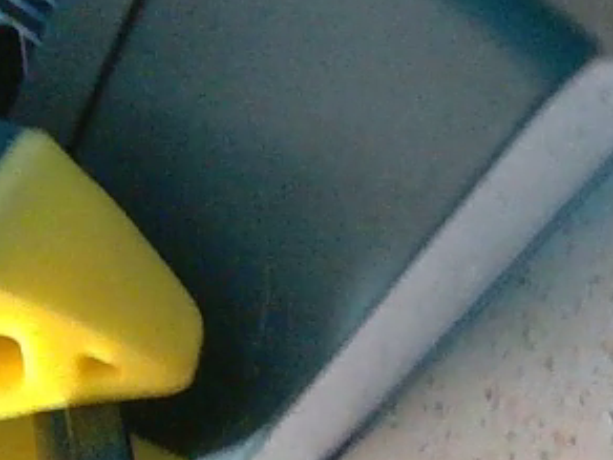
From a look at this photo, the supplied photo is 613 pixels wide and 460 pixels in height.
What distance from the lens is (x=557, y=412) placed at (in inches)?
9.23

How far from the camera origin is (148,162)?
0.425ft

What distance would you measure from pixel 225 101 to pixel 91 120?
0.092 feet

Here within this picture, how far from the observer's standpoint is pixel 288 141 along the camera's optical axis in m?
0.119

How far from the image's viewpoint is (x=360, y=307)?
0.381 ft

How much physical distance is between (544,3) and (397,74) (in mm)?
20

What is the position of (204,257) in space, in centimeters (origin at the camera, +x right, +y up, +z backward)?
(-1.6, -0.4, -12.6)

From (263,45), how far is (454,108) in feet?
0.097

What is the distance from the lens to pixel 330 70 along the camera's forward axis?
11.6 centimetres

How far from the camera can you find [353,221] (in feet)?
0.378

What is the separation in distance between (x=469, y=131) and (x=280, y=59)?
29 millimetres

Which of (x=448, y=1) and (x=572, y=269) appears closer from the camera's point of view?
(x=448, y=1)

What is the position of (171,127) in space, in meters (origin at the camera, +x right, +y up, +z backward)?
(-0.021, 0.016, -0.127)

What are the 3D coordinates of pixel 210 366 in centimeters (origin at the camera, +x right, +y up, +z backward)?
(-1.5, -2.2, -12.9)

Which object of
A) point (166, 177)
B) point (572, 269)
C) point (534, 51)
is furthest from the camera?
point (572, 269)

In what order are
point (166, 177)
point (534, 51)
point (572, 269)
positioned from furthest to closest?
point (572, 269)
point (166, 177)
point (534, 51)

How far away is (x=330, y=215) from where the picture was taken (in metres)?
0.117

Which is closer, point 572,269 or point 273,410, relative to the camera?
point 273,410

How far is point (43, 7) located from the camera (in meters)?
0.689

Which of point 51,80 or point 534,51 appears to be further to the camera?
point 51,80

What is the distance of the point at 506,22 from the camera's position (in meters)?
0.108
